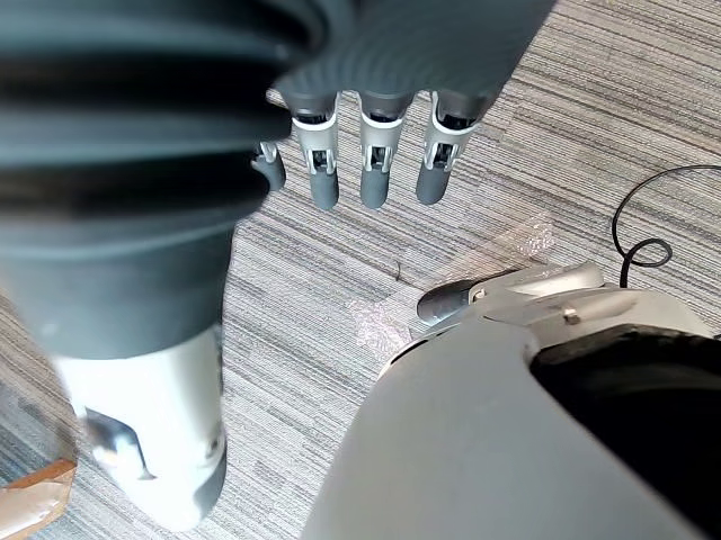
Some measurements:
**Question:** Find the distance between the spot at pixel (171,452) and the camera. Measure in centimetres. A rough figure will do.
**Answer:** 8 centimeters.

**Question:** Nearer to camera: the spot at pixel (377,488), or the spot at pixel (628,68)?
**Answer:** The closer one is the spot at pixel (377,488).

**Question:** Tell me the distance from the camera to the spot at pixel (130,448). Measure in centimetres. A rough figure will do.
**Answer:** Depth: 7 centimeters.

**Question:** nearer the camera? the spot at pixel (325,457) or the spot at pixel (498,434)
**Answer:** That would be the spot at pixel (498,434).

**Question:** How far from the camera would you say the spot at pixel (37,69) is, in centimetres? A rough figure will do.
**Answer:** The spot at pixel (37,69) sits about 4 centimeters away.

